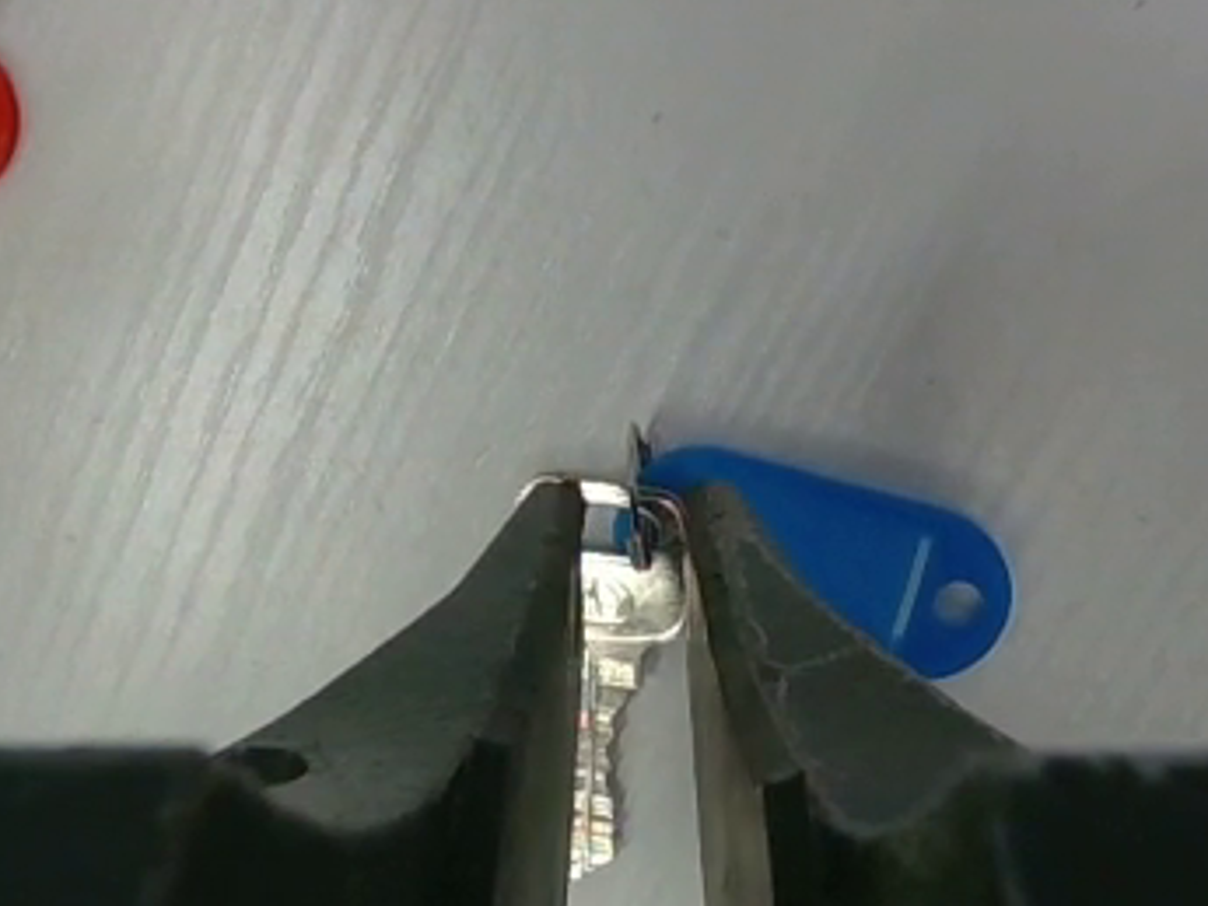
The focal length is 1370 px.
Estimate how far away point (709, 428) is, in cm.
16.7
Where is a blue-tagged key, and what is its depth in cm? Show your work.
Pixel: (905, 571)
Endpoints: (734, 453), (999, 635)
Apparent span = √((999 − 734)² + (635 − 453)²) = 321 px
Actual span ≈ 3.9 cm
Depth = focal length × actual span / apparent span = 1370 × 3.9 / 321 = 16.6 cm
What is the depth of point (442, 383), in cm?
17.0
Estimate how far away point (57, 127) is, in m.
0.17
